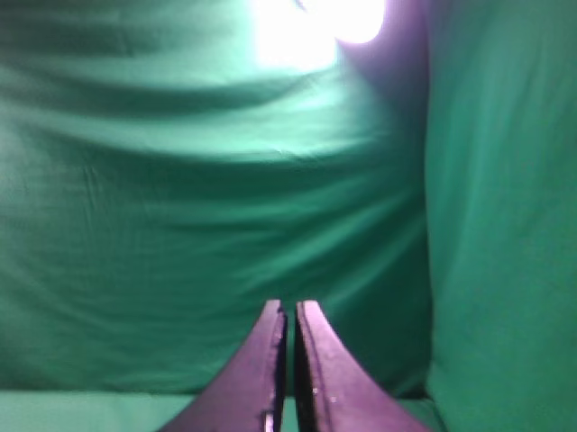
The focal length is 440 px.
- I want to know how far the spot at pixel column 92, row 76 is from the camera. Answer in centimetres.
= 66.8
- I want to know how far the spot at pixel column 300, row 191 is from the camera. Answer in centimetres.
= 71.4
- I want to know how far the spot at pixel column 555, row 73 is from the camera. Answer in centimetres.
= 39.5
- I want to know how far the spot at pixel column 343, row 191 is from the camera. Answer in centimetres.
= 71.1
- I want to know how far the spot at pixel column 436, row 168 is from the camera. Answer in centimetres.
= 67.3
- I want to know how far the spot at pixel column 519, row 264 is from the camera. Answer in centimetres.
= 46.5
